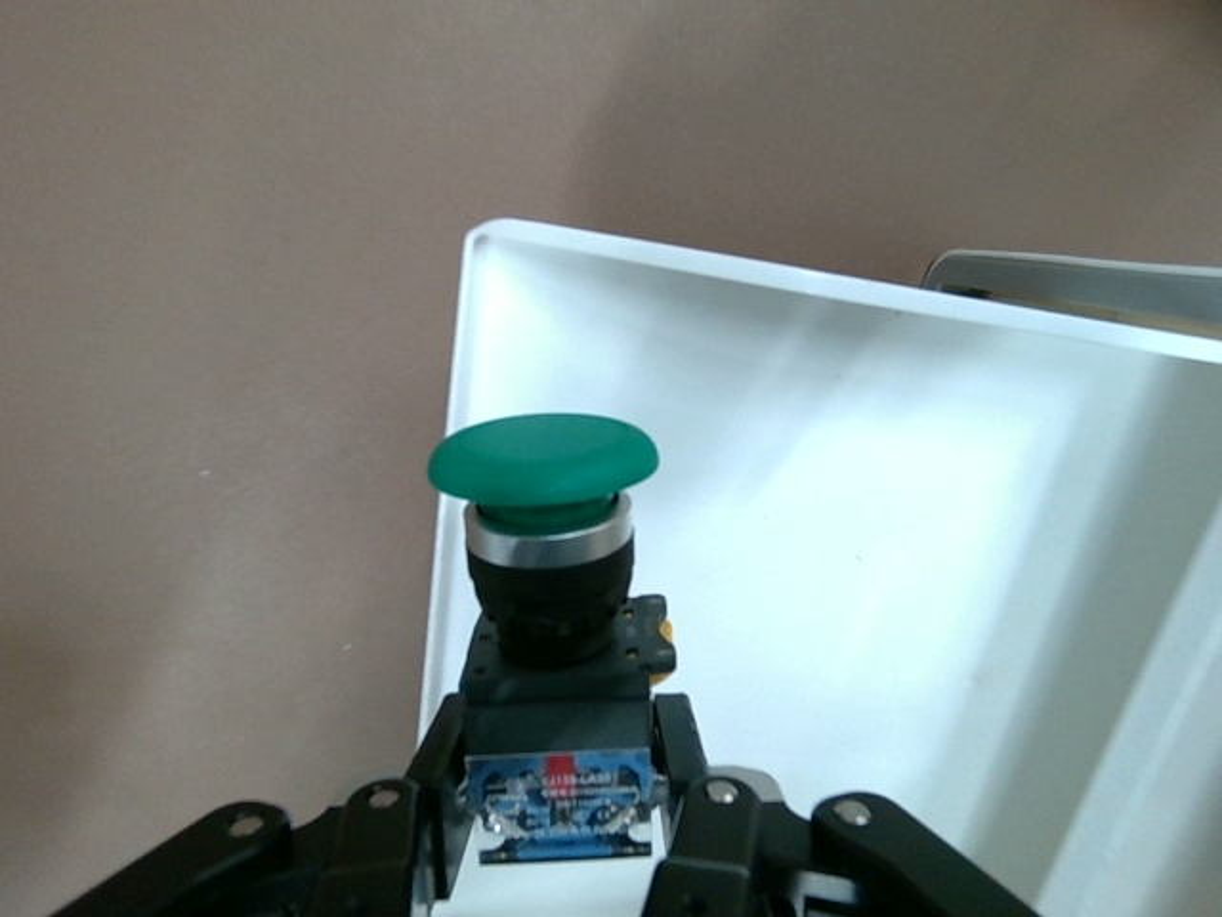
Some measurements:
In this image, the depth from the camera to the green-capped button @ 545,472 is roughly 12.4 cm.
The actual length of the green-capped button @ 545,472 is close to 3.9 cm.
